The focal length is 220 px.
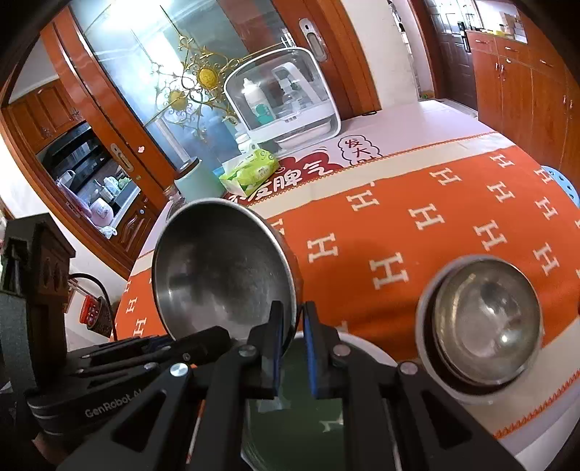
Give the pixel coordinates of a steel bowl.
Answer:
(486, 319)

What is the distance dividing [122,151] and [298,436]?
1.05 m

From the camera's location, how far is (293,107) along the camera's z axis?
1.661 feet

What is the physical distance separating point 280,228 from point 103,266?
1.40 meters

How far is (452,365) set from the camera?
0.13 metres

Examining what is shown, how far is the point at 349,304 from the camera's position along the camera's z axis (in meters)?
0.26

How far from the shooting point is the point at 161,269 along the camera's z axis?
5.61 inches

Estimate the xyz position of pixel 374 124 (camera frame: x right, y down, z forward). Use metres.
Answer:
(0.243, -0.363, 0.538)

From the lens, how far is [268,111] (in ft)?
1.72

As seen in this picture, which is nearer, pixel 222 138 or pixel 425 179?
pixel 425 179

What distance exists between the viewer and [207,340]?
128mm

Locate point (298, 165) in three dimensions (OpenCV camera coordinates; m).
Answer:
(0.020, -0.216, 0.539)

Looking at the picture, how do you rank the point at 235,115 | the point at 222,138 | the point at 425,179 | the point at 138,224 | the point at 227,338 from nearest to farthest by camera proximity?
1. the point at 227,338
2. the point at 425,179
3. the point at 235,115
4. the point at 222,138
5. the point at 138,224

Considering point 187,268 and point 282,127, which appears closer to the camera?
point 187,268

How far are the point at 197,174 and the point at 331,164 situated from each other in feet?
1.11

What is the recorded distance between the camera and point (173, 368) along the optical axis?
6.3 cm

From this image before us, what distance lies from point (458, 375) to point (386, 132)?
56.1 cm

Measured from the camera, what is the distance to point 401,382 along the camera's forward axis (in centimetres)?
5.9
